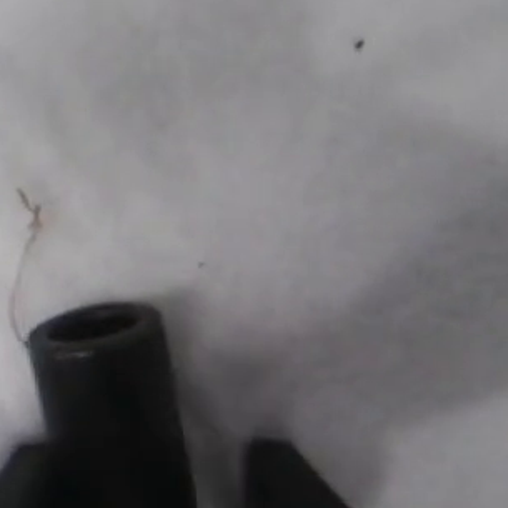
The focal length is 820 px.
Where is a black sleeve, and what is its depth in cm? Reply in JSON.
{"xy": [115, 442], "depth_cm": 9.9}
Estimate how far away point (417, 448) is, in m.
0.12
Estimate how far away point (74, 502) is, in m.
0.10
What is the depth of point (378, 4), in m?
0.10
